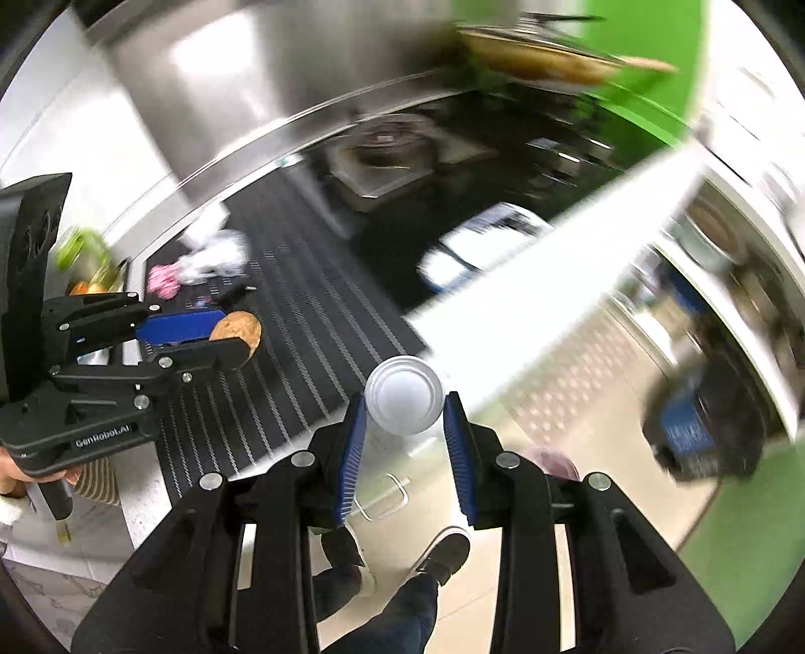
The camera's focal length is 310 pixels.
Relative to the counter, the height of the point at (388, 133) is 2.6 centimetres.
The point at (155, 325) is 13.3 centimetres above the counter.
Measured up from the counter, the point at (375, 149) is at 2.4 centimetres.
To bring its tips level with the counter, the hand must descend 10.6 centimetres.
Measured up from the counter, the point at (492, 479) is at 15.4 centimetres.
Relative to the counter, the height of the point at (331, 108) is 1.8 centimetres.
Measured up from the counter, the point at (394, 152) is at 1.8 centimetres.
